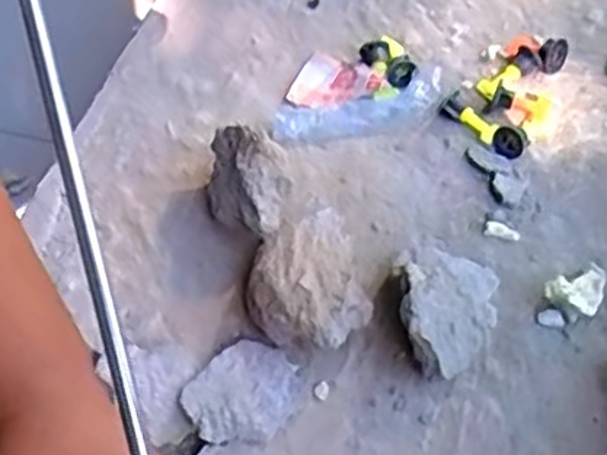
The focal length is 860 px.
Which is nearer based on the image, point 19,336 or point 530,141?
point 19,336

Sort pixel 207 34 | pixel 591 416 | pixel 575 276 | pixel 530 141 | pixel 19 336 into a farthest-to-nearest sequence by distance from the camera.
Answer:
1. pixel 207 34
2. pixel 530 141
3. pixel 575 276
4. pixel 591 416
5. pixel 19 336

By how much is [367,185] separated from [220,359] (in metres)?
0.225

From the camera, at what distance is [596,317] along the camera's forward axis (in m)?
0.710

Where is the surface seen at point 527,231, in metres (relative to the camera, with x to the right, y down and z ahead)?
(0.195, 0.004, 0.758)

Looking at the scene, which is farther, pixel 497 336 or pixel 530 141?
pixel 530 141

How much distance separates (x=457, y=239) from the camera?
752 mm

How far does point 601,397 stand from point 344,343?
0.200 metres

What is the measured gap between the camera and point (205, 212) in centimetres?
78.6

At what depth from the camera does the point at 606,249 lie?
0.753m

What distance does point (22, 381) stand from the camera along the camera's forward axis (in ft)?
1.197

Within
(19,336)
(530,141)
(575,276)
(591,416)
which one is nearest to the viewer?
(19,336)

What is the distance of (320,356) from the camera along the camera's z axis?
690 millimetres

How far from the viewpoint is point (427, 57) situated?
879 millimetres

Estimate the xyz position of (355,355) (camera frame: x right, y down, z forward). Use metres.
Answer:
(0.042, 0.102, 0.690)

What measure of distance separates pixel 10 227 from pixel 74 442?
0.355 ft

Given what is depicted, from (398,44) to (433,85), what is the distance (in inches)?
2.81

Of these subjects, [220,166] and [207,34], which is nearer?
[220,166]

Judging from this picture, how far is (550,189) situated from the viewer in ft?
2.569

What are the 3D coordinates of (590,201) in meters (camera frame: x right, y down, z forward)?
(0.257, -0.024, 0.782)

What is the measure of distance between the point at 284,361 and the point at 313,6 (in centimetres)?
44.8

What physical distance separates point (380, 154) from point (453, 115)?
0.269ft

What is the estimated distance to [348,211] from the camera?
0.779 meters
